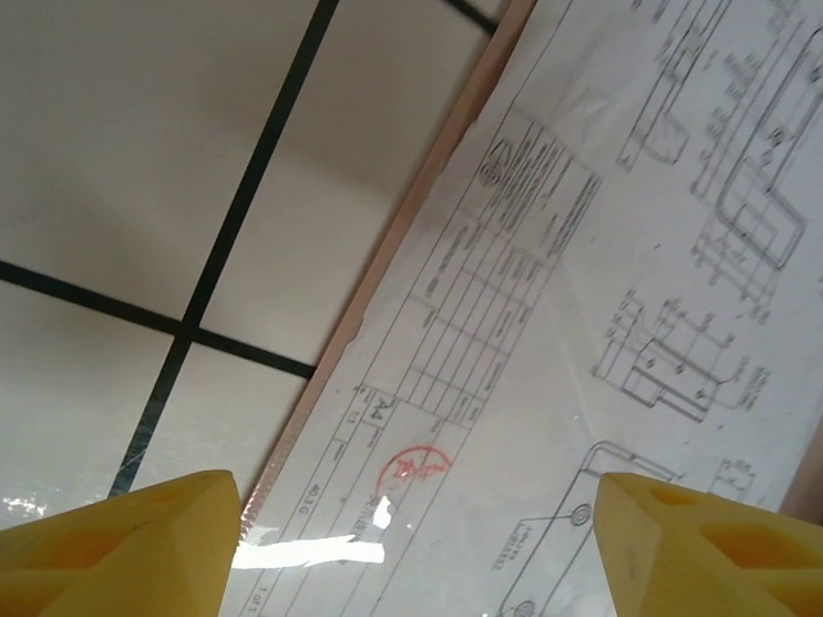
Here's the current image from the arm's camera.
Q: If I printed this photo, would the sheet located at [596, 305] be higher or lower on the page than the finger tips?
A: Higher
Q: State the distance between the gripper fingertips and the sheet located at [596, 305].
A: About 3.8 in
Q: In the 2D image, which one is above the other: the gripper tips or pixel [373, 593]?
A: The gripper tips
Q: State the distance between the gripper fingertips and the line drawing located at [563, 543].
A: About 4.4 in
